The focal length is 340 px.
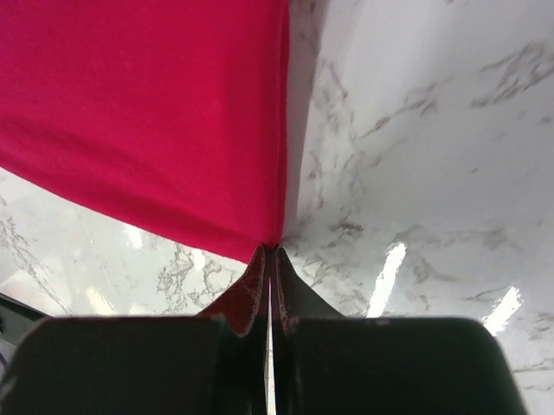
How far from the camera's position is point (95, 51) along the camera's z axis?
0.400 feet

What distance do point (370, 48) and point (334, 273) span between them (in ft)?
0.307

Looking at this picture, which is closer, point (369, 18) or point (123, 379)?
point (123, 379)

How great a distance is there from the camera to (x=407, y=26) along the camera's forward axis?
8.7 centimetres

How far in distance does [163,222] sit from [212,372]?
0.463 feet

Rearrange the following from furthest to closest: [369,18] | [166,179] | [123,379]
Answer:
[166,179] > [369,18] > [123,379]

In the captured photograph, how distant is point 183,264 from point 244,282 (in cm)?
10.2

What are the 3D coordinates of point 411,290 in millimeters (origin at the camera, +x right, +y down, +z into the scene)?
(56, 34, 139)

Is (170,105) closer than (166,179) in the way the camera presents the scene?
Yes

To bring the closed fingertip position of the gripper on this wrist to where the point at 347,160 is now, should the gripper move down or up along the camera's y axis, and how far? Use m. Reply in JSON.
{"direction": "up", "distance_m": 0.037}

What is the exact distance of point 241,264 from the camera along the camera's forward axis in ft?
0.569

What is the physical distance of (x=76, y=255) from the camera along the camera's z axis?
24.2 cm

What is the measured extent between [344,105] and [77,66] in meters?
0.103

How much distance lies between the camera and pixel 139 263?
0.212 meters

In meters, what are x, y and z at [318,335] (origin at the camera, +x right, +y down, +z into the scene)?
(0.004, 0.012, 0.033)

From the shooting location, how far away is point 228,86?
0.365 feet

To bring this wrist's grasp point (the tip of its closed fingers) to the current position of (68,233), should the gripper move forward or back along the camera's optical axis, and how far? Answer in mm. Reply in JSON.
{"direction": "forward", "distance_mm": 77}

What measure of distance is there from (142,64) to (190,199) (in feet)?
0.186

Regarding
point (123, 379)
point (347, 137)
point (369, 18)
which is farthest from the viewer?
point (347, 137)

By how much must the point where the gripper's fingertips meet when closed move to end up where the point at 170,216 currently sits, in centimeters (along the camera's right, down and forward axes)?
(-4.8, -1.7, 1.2)

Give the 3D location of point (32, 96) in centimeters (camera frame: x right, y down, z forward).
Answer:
(-10.7, -4.9, 14.8)

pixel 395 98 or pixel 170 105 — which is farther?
pixel 170 105

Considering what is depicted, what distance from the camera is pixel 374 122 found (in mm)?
105

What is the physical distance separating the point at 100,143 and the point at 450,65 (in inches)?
5.44

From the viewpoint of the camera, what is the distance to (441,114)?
0.096m

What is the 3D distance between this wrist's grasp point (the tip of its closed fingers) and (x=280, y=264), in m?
0.031

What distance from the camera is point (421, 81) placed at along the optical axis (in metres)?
0.093
